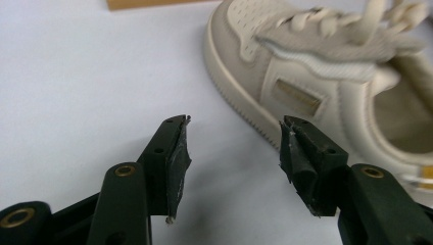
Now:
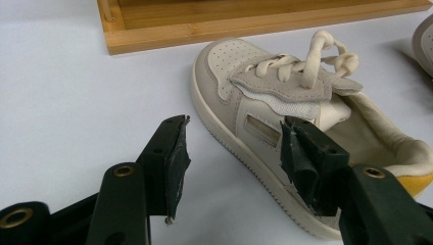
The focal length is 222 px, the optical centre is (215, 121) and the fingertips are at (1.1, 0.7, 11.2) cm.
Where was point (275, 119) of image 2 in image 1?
[314, 82]
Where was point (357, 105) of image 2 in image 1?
[410, 70]
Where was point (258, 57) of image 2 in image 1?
[290, 12]
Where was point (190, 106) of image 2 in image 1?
[203, 72]
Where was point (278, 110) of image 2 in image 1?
[319, 72]
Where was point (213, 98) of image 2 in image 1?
[234, 60]
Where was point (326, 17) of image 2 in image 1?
out of view
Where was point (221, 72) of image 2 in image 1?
[244, 29]
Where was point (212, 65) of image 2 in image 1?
[233, 21]
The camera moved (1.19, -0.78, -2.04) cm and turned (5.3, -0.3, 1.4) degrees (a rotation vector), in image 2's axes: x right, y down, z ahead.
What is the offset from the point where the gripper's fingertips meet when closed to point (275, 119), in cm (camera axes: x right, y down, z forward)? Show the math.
In image 1: (314, 82)
Lens distortion: small
Without the rotation = (314, 82) rotated by (-5.3, 0.3, -1.4) degrees = (313, 100)
Parallax in x = 313 - 275 = 38 px
Pixels from centre = 313 - 215 = 98 px
Depth = (focal length * move right - pixels from centre * move ahead) / parallax = (222 * 1.19 - 98 * (-2.04)) / 38 = (264.18 - (-199.92)) / 38 = 464.1 / 38 = 12.2 cm
Right of the camera = (x - centre x) * depth / focal length = (275 - 215) * 12.2 / 222 = 3.3 cm
Down from the camera = (y - centre y) * depth / focal length = (119 - 121) * 12.2 / 222 = -0.1 cm
From the fingertips = (right, down, depth) - fingertips = (3.3, -0.1, 12.2) - (1.1, 0.7, 11.2) = (2.2, -0.8, 1.0) cm
Between the fingers? maybe
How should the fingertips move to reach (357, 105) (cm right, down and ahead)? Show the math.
In image 1: (410, 70)
Lens distortion: small
Without the rotation = (410, 70) rotated by (-5.3, 0.3, -1.4) degrees = (408, 86)
Parallax in x = 408 - 357 = 51 px
Pixels from centre = 408 - 215 = 193 px
Depth = (focal length * move right - pixels from centre * move ahead) / parallax = (222 * 1.19 - 193 * (-2.04)) / 51 = (264.18 - (-393.72)) / 51 = 657.9 / 51 = 12.9 cm
Right of the camera ≈ 8.4 cm
Down from the camera ≈ -1.0 cm
From the fingertips = (right, down, depth) - fingertips = (8.4, -1.0, 12.9) - (1.1, 0.7, 11.2) = (7.3, -1.7, 1.7) cm
Between the fingers? no
